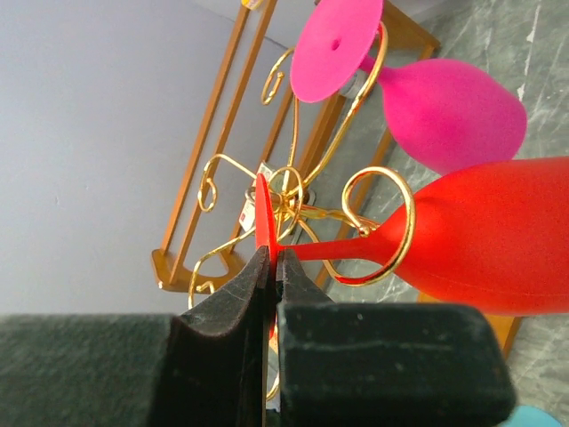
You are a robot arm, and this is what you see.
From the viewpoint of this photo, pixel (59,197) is 63.3 cm away.
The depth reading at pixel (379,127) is 63.0 cm.
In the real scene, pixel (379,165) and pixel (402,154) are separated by 4.1 cm, point to point.
